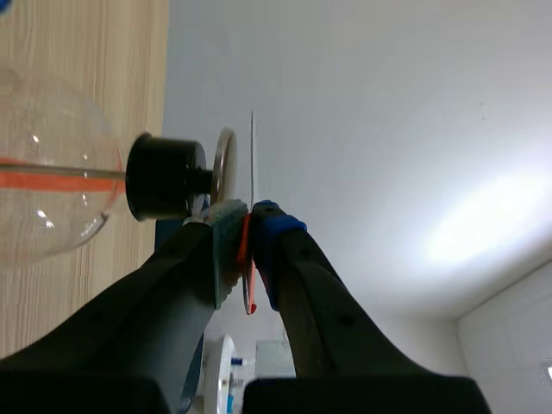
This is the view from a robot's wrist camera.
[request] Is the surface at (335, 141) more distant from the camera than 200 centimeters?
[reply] Nope
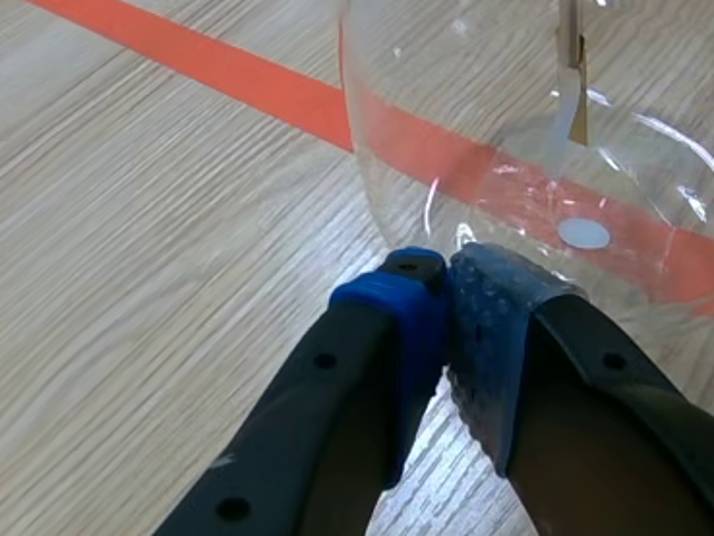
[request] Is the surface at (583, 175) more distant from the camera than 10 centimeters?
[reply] Yep
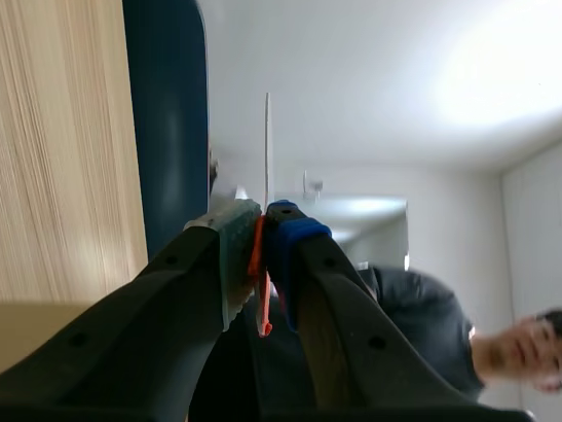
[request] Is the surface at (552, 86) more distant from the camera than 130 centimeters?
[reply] Yep
